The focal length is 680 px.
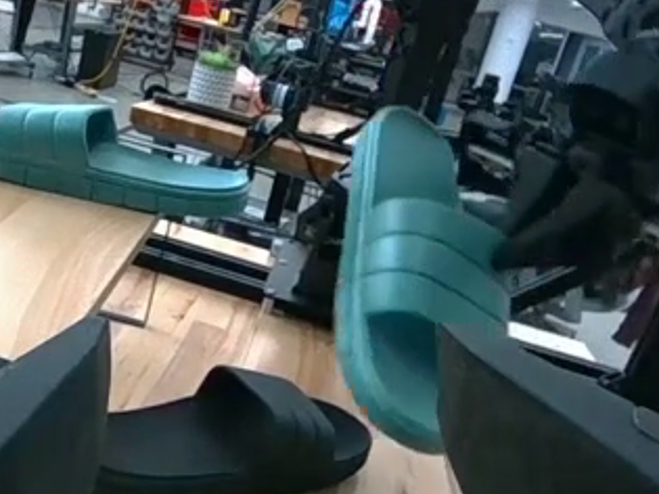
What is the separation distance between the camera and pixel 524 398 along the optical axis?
0.278ft

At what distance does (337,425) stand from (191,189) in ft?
0.74

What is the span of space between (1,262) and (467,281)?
0.888ft

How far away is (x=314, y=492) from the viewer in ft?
1.69

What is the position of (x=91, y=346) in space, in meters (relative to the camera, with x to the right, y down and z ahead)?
(-0.033, 0.014, 0.089)

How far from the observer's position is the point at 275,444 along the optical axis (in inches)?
18.96

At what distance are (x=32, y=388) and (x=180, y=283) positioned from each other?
0.74 m

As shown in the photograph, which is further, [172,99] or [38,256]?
[172,99]

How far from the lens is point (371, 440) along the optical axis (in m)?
0.56

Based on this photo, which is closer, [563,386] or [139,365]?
[563,386]

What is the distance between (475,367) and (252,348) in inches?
24.31

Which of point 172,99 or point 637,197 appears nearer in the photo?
point 637,197

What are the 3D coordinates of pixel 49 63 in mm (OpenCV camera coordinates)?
(-2133, -1399, 4879)

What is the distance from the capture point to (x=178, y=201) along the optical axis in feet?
1.76

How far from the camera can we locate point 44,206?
49.0 cm

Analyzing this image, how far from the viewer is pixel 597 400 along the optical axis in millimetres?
82

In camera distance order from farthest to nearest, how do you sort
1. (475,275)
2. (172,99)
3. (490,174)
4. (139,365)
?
(172,99)
(490,174)
(139,365)
(475,275)

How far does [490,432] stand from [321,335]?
69.3cm

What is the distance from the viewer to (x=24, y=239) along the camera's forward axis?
0.42m

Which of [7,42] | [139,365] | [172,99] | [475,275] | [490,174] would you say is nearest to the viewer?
[475,275]

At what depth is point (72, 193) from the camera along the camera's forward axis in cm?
52.4

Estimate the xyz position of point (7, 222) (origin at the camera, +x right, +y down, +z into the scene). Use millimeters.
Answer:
(-222, -16, 438)

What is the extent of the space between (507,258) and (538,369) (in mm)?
340
